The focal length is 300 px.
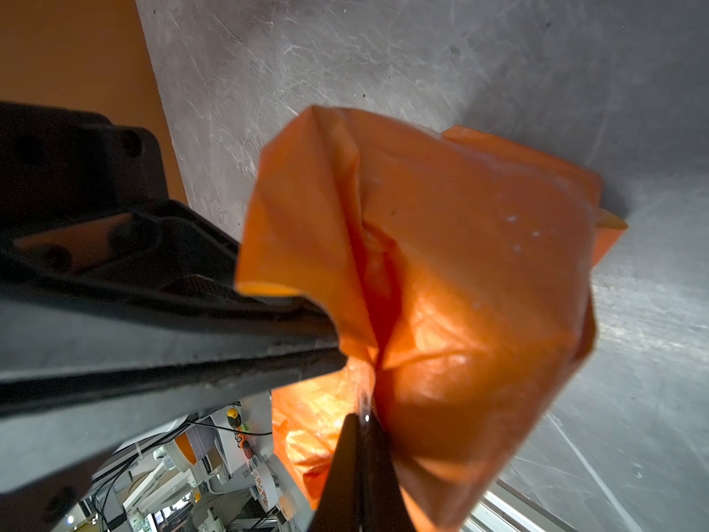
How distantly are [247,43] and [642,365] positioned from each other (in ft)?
1.330

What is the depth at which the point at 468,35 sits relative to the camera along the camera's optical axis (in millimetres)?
160

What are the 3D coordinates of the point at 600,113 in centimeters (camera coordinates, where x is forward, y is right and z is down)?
(13.0, 11.1, -6.4)

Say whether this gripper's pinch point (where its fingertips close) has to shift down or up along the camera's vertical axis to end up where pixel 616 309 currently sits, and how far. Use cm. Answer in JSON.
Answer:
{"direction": "up", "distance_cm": 2.8}

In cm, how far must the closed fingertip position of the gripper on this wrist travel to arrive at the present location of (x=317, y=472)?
4.5

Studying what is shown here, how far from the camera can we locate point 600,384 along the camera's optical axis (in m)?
0.162

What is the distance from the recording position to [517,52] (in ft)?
0.479

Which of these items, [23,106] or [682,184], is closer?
[23,106]

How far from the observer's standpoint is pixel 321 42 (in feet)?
0.783

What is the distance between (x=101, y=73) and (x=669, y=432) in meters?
0.839

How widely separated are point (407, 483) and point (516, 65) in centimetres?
17.8

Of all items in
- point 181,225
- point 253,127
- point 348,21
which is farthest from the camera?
point 253,127

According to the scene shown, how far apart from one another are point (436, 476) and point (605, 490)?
0.172 meters

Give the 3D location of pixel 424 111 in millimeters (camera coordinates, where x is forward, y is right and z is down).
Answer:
(191, 45, -94)

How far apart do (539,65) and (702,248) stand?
0.102 m

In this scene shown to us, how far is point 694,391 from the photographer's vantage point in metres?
0.135

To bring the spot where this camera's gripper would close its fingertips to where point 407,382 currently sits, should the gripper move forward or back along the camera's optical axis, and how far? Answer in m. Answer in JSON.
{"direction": "back", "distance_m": 0.018}

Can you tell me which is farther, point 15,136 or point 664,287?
point 664,287

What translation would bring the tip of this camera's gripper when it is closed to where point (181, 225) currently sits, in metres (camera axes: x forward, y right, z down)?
(0.004, -0.060, -0.061)

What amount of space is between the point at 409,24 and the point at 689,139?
5.98 inches

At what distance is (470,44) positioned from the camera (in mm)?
161

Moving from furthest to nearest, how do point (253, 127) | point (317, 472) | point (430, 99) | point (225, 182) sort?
point (225, 182) > point (253, 127) > point (430, 99) > point (317, 472)

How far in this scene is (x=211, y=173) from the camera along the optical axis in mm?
497

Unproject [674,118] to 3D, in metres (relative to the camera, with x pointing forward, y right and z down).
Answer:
(0.115, 0.128, -0.055)

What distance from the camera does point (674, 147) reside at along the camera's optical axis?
0.117 metres

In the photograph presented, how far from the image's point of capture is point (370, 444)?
0.079 meters

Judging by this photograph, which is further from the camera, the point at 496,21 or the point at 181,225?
the point at 496,21
